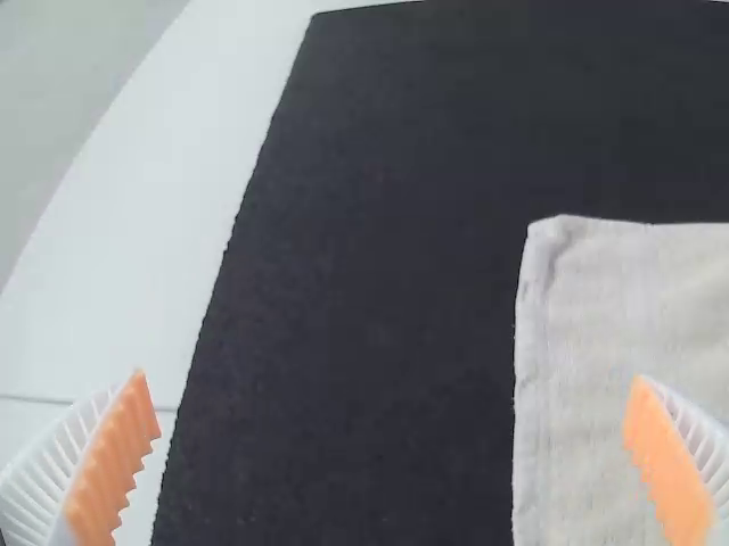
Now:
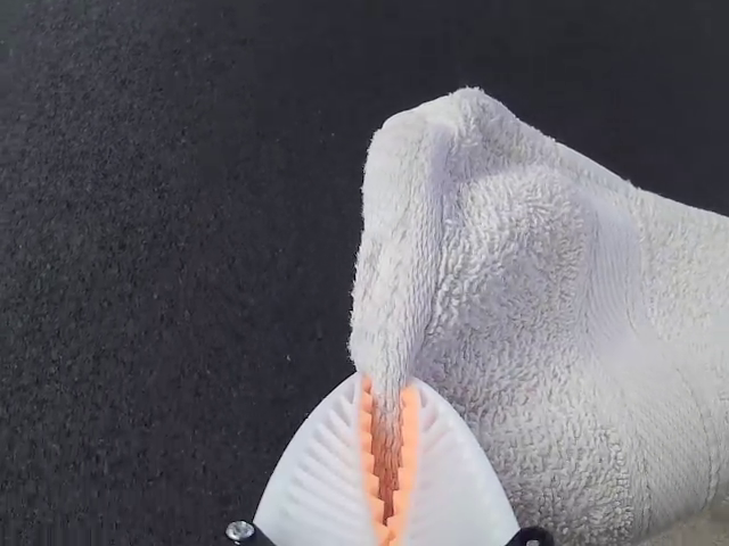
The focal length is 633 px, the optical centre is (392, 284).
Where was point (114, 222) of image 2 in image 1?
[412, 331]
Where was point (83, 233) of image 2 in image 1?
[389, 335]
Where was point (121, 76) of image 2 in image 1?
[407, 233]
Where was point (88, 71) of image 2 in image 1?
[380, 223]
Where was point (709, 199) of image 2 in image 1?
out of view
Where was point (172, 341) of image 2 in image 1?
[450, 403]
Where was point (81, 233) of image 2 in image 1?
[388, 335]
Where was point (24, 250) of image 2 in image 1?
[342, 339]
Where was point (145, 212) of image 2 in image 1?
[433, 327]
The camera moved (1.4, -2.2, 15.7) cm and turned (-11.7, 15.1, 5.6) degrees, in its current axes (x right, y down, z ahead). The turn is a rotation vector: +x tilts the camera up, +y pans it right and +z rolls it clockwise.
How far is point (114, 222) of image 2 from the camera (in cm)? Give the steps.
Same point in image 1: (412, 331)
Lens distortion: too large to triangulate
Depth ≈ 21.0 cm
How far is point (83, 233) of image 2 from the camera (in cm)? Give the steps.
Same point in image 1: (389, 335)
Lens distortion: too large to triangulate
Depth ≈ 20.8 cm
